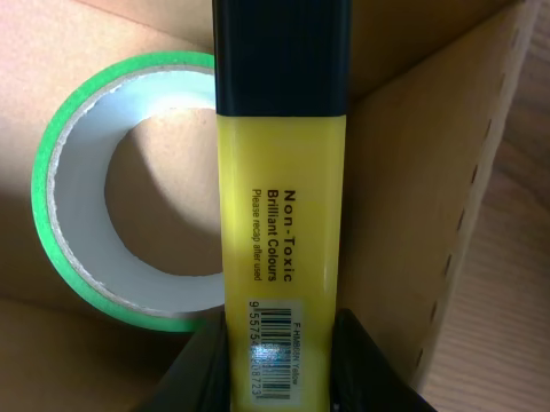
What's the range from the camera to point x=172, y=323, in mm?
118 millimeters
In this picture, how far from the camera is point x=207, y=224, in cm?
16.7 centimeters
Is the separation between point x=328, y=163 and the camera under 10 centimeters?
yes
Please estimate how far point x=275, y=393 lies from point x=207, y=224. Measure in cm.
9.5 centimeters
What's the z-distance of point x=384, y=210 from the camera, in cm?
12.8 centimeters
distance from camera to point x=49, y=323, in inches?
6.0 inches
